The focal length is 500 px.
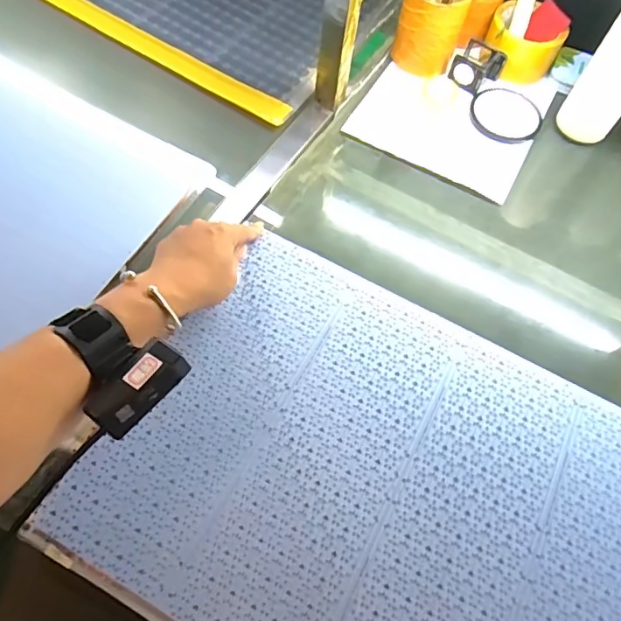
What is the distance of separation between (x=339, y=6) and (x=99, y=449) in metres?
0.474

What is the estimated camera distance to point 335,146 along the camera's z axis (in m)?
0.602

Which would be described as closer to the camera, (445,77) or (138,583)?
(138,583)

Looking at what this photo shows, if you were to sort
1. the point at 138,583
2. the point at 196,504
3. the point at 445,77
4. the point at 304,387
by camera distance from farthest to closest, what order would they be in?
1. the point at 445,77
2. the point at 304,387
3. the point at 196,504
4. the point at 138,583

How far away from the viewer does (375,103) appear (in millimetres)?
631

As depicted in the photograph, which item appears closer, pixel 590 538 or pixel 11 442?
pixel 11 442

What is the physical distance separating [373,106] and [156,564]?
55.0cm

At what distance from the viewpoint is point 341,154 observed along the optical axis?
1.965 feet

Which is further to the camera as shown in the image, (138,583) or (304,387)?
(304,387)

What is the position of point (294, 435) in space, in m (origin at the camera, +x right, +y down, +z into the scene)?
(-0.014, 0.110, 0.441)

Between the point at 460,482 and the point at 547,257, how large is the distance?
45.9 cm

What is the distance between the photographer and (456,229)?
0.555m

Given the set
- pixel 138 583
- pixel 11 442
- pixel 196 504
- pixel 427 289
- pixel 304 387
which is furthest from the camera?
pixel 427 289

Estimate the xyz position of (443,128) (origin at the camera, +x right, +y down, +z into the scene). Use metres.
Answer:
(0.167, -0.229, 0.628)

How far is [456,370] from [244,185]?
0.304m

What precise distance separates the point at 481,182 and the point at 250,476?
426 millimetres

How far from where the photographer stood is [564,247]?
2.442 ft

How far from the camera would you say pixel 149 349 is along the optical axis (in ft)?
1.159

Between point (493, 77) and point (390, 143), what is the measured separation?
0.603 feet

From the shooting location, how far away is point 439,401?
0.466 m

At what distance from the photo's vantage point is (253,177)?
0.571m

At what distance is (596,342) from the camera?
51.0 cm

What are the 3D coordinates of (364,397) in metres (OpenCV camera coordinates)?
(0.050, 0.080, 0.462)
